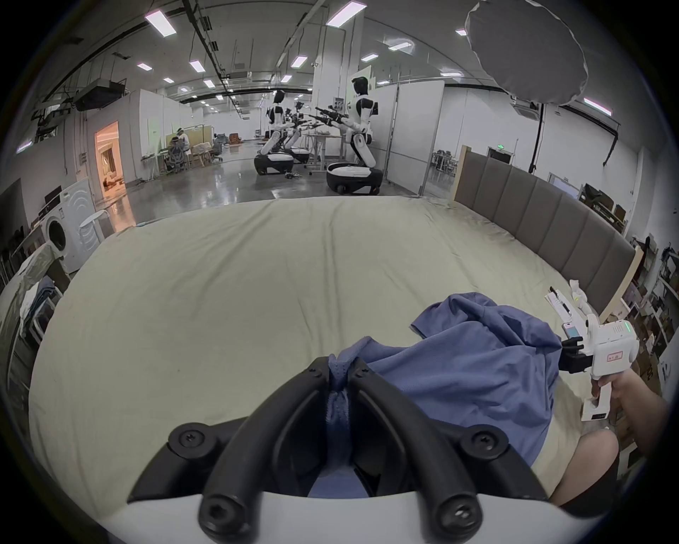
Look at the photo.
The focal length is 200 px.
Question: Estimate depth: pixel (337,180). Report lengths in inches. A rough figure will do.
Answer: About 91 inches

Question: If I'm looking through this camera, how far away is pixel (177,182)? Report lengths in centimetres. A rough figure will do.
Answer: About 329 centimetres

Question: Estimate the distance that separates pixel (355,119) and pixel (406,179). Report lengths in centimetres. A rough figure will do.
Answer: About 126 centimetres

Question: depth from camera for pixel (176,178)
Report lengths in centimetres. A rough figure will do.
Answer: About 368 centimetres

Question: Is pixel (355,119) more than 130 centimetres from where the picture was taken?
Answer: Yes

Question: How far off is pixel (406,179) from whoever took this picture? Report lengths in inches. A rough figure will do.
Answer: About 110 inches

